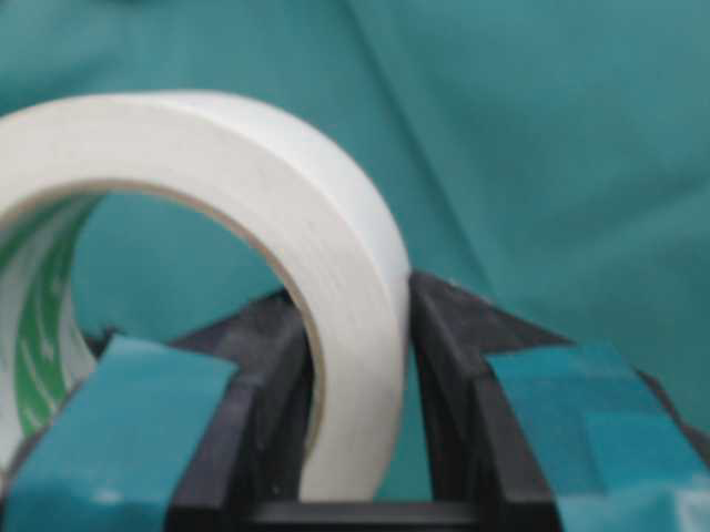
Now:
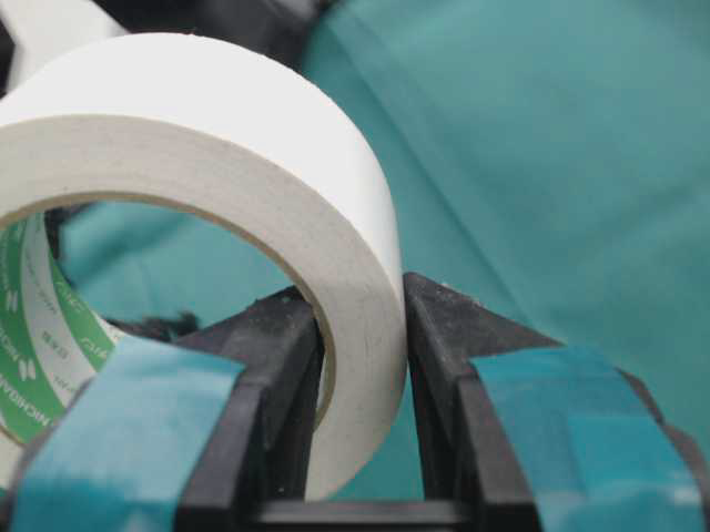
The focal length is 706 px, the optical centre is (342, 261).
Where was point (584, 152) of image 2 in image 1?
[566, 109]
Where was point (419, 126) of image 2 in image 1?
[373, 31]
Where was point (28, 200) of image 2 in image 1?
moved
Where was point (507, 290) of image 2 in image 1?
[463, 263]
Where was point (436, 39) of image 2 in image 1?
out of view
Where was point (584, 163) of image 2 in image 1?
[564, 123]
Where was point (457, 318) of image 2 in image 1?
on the gripper
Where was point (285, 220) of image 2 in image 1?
moved
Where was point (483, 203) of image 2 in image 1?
[443, 149]
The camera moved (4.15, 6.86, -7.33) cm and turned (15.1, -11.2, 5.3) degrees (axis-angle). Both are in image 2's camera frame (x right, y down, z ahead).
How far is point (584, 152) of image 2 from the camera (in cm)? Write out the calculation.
In image 1: (566, 109)
Lens distortion: small
Without the rotation = (566, 109) rotated by (-15.1, 11.2, -5.3) degrees = (714, 265)
Parallax in x = 714 - 584 = 130 px
Pixels from centre = 714 - 342 = 372 px
Depth = (focal length × move right - pixels from centre × move ahead) / parallax = (706 × 4.15 - 372 × (-7.33)) / 130 = (2929.9 - (-2726.76)) / 130 = 5656.66 / 130 = 43.5 cm
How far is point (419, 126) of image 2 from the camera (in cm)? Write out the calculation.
In image 1: (373, 31)
Lens distortion: small
Without the rotation = (373, 31) rotated by (-15.1, 11.2, -5.3) degrees = (497, 214)
Parallax in y = 214 - 126 = 88 px
Pixels from centre = 214 - 261 = -47 px
Depth = (focal length × move down - pixels from centre × move ahead) / parallax = (706 × 6.86 - (-47) × (-7.33)) / 88 = (4843.16 - 344.51) / 88 = 4498.65 / 88 = 51.1 cm
